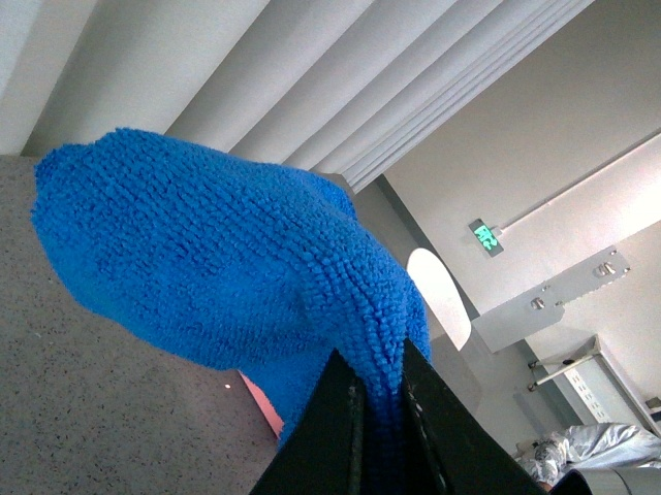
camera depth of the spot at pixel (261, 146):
775 mm.
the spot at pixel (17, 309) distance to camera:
360 mm.
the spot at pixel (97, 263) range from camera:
99 mm.
